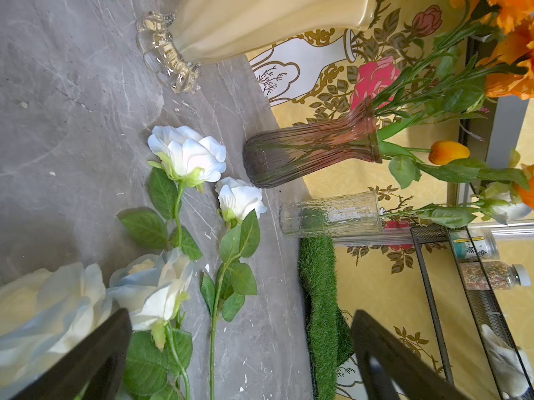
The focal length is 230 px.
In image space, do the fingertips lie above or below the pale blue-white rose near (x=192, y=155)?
below
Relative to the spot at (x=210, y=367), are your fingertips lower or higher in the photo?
higher
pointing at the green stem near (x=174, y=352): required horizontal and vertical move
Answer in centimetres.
5.9 left, 12.9 down
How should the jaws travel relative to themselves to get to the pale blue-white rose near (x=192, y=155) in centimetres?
4.7 left, 1.7 up, 16.2 forward
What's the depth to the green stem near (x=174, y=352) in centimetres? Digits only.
20.9
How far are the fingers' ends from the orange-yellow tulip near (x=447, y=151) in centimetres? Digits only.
39.0
